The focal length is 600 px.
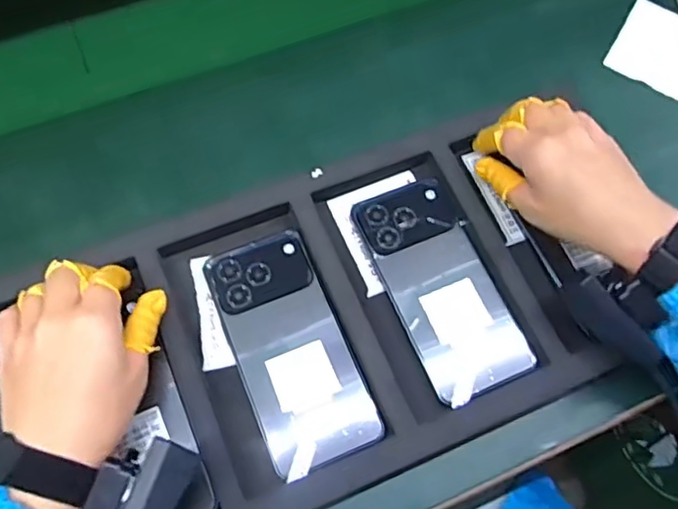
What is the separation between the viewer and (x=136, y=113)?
53.2cm

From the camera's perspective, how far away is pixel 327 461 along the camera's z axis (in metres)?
0.38

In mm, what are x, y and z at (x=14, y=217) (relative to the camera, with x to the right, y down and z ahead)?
(-251, -28, 463)

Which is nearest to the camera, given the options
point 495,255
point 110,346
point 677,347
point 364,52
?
point 110,346

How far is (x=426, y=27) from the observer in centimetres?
54.5

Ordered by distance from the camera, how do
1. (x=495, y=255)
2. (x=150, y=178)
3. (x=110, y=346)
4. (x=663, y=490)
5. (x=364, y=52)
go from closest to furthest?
(x=110, y=346), (x=495, y=255), (x=150, y=178), (x=364, y=52), (x=663, y=490)

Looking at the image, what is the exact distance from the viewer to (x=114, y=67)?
0.54m

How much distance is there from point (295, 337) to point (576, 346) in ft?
0.62

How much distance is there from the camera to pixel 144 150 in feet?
1.64

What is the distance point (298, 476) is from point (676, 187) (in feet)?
1.28

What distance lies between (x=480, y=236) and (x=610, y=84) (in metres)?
0.21

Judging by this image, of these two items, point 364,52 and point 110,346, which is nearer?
point 110,346

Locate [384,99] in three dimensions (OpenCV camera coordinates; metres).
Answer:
(0.038, -0.129, 0.499)

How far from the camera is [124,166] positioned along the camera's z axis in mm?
489

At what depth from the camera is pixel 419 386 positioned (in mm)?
404

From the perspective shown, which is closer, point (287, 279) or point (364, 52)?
point (287, 279)

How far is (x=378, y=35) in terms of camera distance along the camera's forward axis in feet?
1.81

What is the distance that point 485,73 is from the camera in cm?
50.1

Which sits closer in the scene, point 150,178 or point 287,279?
point 287,279

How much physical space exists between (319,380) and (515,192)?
0.19 metres

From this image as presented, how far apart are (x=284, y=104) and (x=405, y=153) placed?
0.415 feet

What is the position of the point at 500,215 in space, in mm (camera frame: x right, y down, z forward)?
(125, -30, 462)

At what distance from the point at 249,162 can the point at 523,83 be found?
0.771 feet
